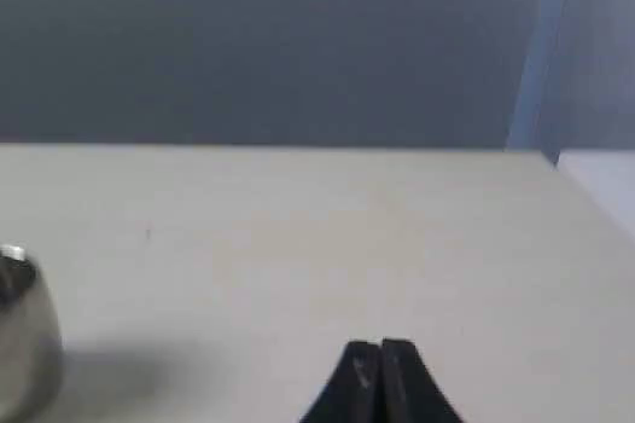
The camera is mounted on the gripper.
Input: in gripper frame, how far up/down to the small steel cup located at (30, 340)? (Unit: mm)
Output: Down: 98mm
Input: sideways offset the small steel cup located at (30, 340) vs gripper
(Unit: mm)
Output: Left: 185mm
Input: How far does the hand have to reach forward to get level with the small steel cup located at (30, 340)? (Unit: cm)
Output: 17.7cm
